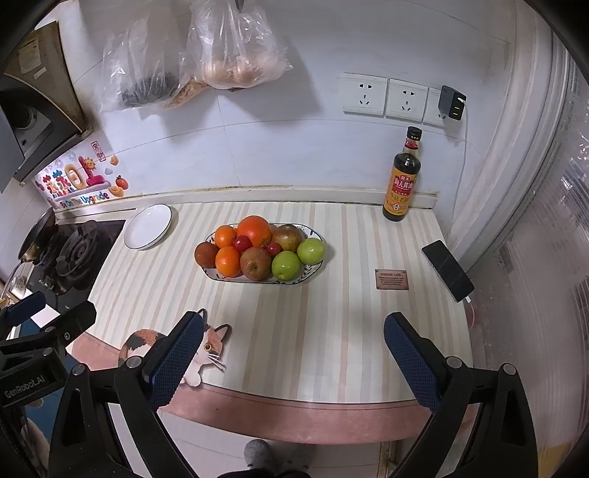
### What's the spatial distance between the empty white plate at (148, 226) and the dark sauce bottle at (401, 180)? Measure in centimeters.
Roughly 70.4 cm

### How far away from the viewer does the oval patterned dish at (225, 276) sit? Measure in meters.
Roughly 0.447 m

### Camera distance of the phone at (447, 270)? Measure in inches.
Roughly 17.3 in

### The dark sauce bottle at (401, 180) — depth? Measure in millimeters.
Roughly 448 mm

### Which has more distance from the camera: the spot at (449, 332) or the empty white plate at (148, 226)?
The empty white plate at (148, 226)

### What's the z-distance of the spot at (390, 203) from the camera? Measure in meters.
Roughly 0.513 m

